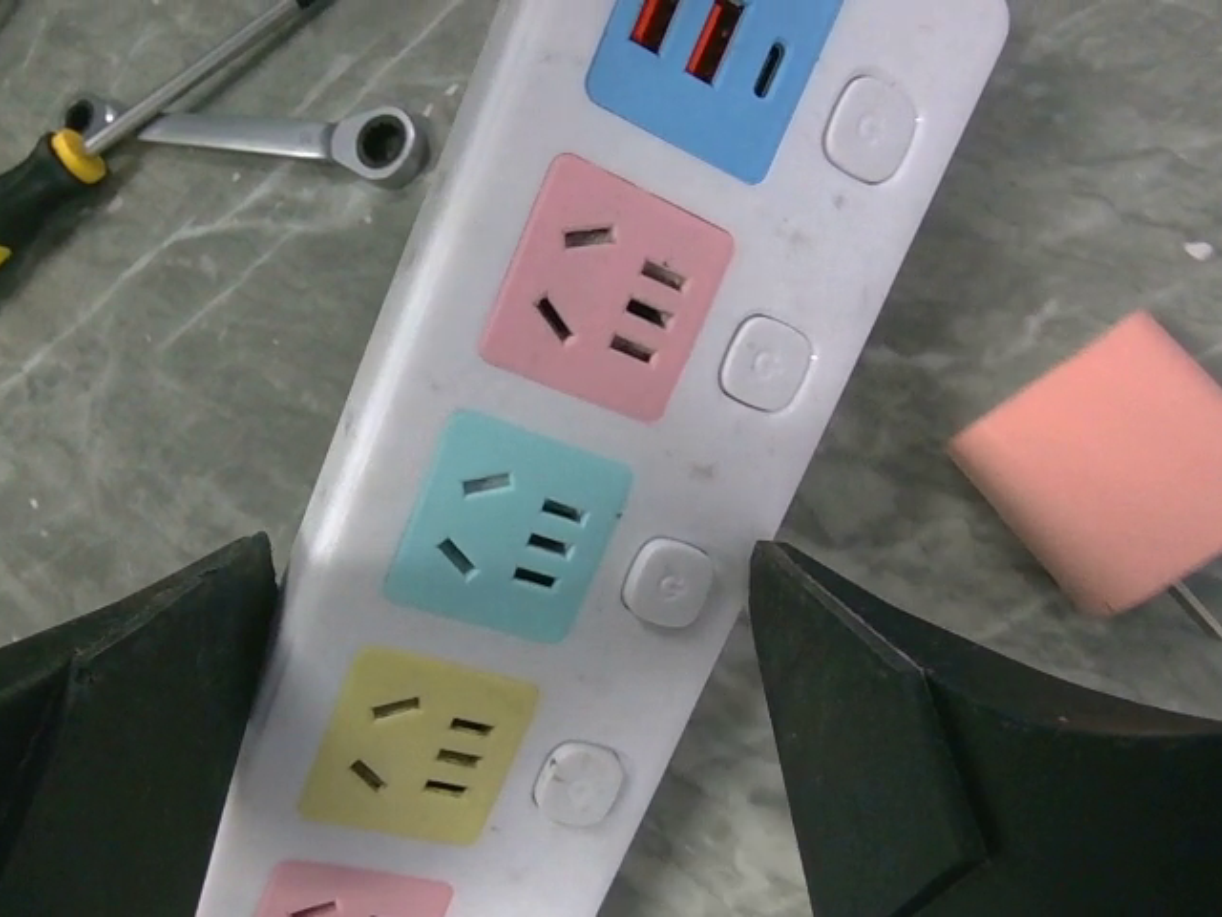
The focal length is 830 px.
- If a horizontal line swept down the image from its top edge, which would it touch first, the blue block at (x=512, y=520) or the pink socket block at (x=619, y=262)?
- The pink socket block
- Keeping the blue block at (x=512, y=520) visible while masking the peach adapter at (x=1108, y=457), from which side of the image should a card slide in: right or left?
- Right
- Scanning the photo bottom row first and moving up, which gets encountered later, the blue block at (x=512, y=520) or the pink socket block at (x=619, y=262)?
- The pink socket block
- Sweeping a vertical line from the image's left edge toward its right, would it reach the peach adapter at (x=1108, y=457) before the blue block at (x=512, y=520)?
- No
